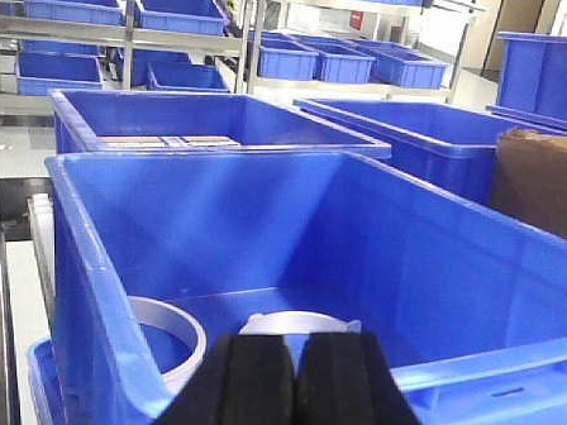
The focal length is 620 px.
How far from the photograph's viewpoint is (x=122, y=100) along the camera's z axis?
0.971m

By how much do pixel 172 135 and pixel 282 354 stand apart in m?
0.940

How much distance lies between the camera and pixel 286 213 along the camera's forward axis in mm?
700

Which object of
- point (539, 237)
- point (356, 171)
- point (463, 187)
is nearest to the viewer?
point (539, 237)

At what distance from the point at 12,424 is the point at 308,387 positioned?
47.4 cm

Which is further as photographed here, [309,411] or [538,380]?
[538,380]

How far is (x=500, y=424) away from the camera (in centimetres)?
28.8

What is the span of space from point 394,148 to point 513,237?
435 millimetres

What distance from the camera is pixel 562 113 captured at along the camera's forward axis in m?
1.217

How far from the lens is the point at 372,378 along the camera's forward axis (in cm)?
9.9

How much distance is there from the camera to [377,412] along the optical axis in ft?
0.297

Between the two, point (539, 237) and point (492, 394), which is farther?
point (539, 237)

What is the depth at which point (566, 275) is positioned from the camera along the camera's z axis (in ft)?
1.468

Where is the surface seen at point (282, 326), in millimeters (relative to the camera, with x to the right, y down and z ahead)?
(-1, 111, 612)

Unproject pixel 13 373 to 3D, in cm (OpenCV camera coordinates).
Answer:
(-23.7, 14.1, 55.7)

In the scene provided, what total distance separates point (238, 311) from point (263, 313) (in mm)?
28

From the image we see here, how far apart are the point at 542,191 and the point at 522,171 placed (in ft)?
0.149

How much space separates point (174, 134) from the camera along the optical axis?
1.017m

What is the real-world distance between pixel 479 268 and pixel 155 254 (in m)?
0.321

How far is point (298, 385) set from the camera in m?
0.099

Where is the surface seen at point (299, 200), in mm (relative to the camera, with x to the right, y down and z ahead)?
(18, -14, 702)

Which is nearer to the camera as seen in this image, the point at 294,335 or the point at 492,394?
the point at 492,394

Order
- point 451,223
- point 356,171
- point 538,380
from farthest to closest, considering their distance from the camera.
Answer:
point 356,171 → point 451,223 → point 538,380
